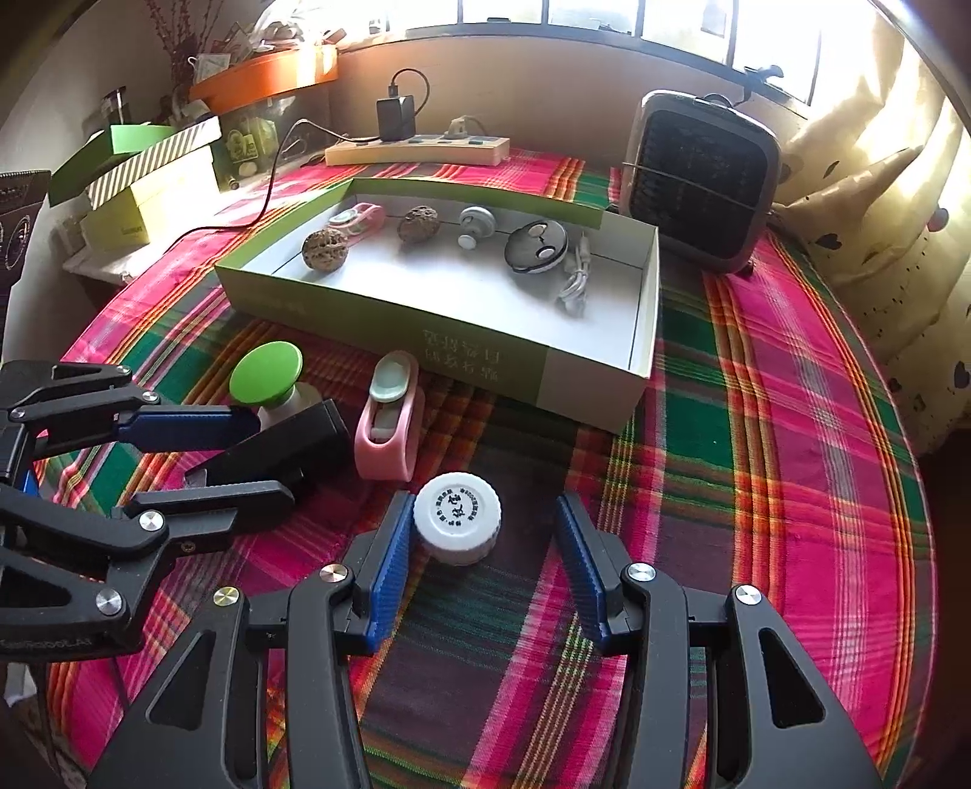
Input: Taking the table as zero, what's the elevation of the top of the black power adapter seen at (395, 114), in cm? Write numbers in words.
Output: Nine centimetres.
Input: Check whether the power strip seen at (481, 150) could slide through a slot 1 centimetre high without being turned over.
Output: No.
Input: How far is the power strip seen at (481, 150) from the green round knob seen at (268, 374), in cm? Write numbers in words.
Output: Thirty-nine centimetres.
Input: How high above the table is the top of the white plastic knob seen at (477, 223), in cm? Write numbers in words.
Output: Three centimetres.
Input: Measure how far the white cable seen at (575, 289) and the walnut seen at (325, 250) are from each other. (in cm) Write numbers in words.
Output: Fifteen centimetres.
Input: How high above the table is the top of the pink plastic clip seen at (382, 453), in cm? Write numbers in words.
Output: Two centimetres.
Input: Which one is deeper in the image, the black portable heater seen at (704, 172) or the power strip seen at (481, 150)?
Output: The power strip.
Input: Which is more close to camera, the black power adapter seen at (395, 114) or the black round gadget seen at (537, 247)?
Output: The black round gadget.
